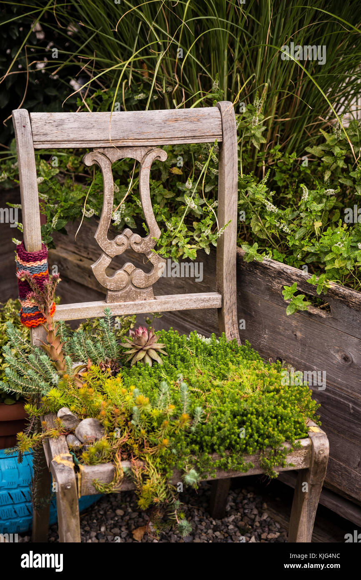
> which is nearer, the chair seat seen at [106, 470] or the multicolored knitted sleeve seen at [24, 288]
chair seat
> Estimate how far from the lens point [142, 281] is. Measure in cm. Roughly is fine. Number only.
161
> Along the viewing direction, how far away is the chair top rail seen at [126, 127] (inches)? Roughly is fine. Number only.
60
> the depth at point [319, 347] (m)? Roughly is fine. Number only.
1.59
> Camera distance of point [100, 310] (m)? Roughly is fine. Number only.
1.59
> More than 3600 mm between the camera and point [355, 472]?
no
